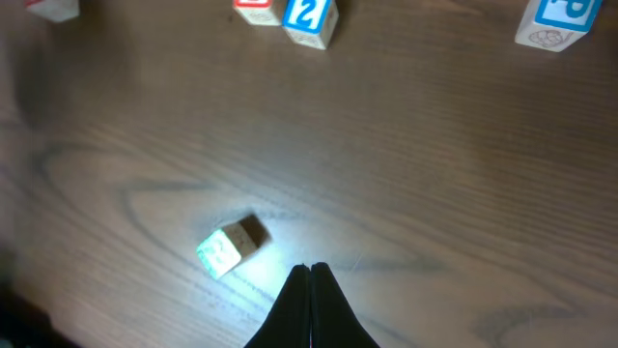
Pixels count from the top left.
Is it the spot at pixel (384, 136) or the spot at pixel (113, 72) that's closer to the camera? Return JSON.
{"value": "spot at pixel (384, 136)"}
Checking: how far is the spot at pixel (113, 72) from the spot at pixel (384, 136)? [m] Roughly is fine. Return JSON.
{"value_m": 0.26}
Determine whether the spot at pixel (181, 182) is located at a distance greater than 0.2 meters from the camera. Return JSON.
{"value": true}
What's the distance from my viewpoint to the spot at pixel (21, 241)? [m] Roughly is fine. Return JSON.
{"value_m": 0.33}
